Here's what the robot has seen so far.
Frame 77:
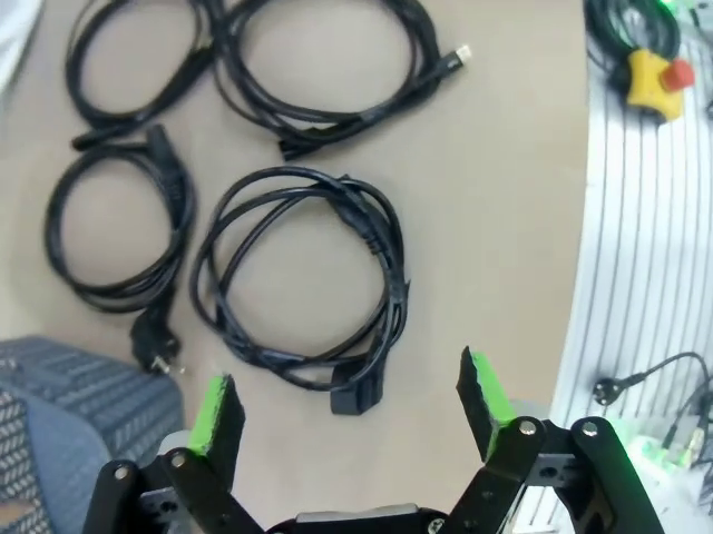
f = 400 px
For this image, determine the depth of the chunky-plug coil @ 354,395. 269 millimeters
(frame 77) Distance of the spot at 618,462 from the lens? 75 millimeters
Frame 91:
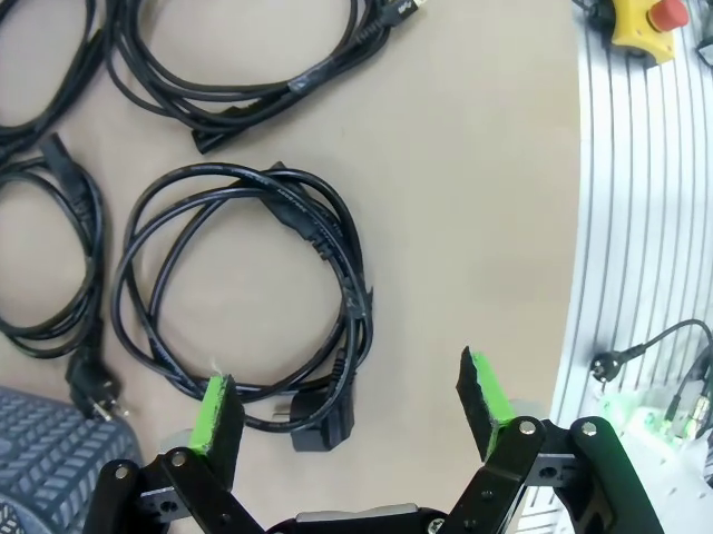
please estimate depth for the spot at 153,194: 209 millimeters
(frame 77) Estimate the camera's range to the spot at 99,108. 298 millimeters
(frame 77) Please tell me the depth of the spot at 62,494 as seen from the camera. 313 millimeters
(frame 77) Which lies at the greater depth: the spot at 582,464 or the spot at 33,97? The spot at 33,97
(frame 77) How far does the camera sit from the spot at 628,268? 435 millimeters
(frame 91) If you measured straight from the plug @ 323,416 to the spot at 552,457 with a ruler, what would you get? 151 millimeters
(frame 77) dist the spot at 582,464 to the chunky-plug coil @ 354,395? 199 millimeters
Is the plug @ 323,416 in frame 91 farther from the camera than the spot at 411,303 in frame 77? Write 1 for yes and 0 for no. 0
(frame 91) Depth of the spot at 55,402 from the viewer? 243 millimeters
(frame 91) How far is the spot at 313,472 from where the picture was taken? 261 millimeters
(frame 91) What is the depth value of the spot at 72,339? 220 millimeters
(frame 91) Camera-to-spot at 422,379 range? 253 millimeters
